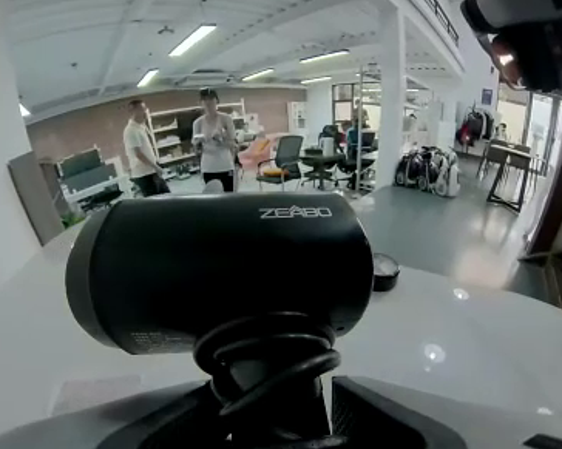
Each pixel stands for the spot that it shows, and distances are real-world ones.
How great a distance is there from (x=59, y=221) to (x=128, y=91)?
19.104 ft

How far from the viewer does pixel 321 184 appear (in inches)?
160.43

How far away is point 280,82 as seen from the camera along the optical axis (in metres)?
6.217

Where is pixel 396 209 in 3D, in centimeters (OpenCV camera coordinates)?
(132.5, -20.7, 258.8)

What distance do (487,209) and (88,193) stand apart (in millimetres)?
5689

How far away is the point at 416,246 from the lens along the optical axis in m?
1.898

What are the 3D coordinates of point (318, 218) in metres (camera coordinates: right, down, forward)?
(0.017, -0.003, 0.107)

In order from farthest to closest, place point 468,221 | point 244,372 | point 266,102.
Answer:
point 266,102, point 468,221, point 244,372

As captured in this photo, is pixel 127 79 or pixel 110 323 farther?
pixel 127 79

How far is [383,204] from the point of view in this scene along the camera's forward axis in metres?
2.726

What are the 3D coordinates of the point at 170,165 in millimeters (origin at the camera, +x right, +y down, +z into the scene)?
(-2870, -1616, 5835)

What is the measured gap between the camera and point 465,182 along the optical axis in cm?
347.1

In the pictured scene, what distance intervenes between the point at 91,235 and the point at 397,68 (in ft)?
11.757

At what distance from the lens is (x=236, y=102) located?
240.32 inches

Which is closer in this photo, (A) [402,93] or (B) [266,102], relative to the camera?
(A) [402,93]

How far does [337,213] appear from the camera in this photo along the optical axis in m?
0.110

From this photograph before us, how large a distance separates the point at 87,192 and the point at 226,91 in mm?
4461

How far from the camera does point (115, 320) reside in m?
0.089

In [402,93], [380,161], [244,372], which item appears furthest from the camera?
[380,161]

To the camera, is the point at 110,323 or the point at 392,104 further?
the point at 392,104

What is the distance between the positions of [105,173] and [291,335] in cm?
429.6

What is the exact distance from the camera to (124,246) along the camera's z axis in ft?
0.311

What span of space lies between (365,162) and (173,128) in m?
4.790
